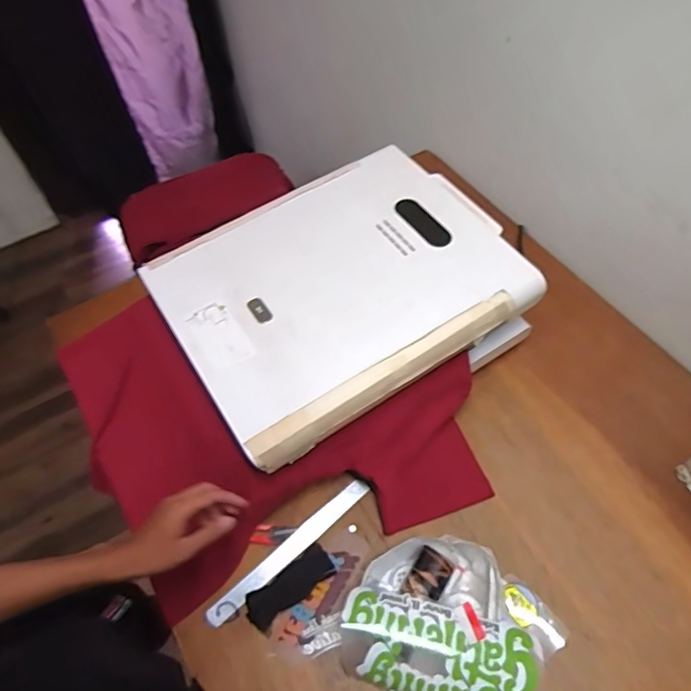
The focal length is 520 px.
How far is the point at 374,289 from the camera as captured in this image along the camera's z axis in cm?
78.8

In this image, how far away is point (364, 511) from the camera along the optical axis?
76.9 centimetres

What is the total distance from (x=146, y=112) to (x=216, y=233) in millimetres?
1605

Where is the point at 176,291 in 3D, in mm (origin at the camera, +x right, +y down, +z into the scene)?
(-268, -85, 829)

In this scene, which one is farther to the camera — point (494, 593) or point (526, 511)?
point (526, 511)

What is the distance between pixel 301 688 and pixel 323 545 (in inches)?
6.92

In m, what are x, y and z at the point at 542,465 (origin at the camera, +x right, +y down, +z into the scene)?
(0.307, 0.187, 0.794)

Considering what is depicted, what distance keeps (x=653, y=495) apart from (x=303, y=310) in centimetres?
59.8

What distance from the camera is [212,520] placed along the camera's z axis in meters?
0.614

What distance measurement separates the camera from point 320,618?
2.273 ft

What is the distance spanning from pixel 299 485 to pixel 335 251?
36.2 cm

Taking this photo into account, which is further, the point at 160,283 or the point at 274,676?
the point at 160,283

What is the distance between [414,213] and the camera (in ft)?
2.861

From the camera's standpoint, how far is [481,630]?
2.061ft

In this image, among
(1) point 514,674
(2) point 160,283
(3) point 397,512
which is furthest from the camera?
(2) point 160,283

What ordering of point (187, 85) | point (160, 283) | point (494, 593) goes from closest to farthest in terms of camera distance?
point (494, 593) → point (160, 283) → point (187, 85)

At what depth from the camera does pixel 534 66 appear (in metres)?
1.688

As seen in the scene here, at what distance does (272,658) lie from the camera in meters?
0.675

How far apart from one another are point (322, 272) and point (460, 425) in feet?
1.079

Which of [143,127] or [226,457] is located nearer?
[226,457]

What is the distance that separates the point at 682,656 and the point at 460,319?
1.714 feet

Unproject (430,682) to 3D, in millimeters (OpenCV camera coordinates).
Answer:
(102, 404, 608)

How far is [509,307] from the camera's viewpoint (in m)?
0.762
